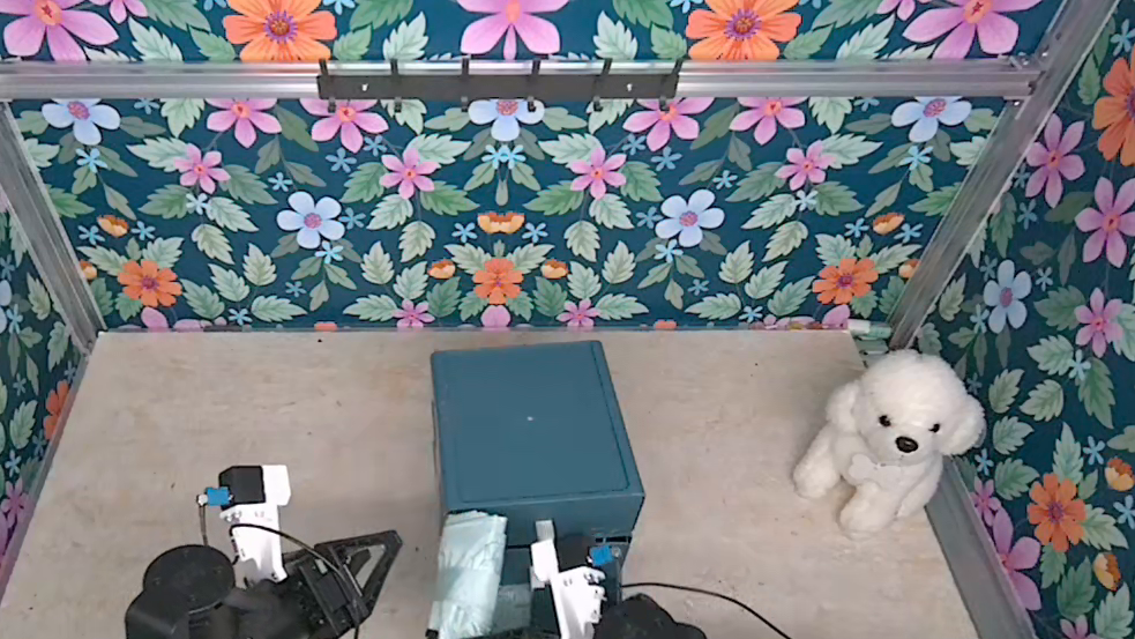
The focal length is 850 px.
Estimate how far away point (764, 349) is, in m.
1.229
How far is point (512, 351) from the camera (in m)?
0.902
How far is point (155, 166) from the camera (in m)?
1.053
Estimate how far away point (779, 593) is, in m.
0.977
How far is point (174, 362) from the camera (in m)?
1.199
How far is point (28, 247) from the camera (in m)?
1.107
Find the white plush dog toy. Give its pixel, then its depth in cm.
(890, 433), 90.6 cm
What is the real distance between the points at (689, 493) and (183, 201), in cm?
74.7
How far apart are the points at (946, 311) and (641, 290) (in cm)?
41.4
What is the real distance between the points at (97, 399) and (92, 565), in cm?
26.3
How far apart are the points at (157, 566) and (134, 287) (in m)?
0.764
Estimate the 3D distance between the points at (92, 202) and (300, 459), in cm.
42.4
